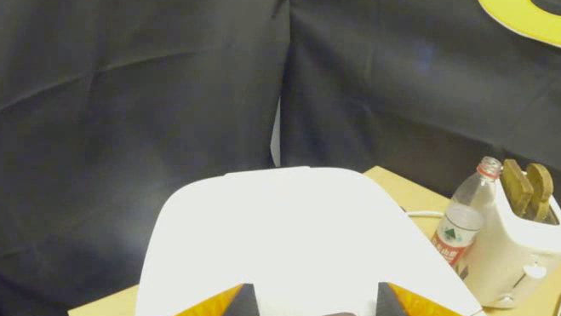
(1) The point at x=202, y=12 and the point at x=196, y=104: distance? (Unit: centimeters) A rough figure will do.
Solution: Around 25 centimeters
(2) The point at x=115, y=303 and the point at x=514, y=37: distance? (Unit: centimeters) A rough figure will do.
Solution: Around 81 centimeters
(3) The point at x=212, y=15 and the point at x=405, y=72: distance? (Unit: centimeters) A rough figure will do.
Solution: Around 47 centimeters
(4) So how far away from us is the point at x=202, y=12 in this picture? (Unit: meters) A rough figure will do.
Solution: Around 0.54 meters
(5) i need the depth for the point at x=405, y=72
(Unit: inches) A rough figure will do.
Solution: Around 21 inches
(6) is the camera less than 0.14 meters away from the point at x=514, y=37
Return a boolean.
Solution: False
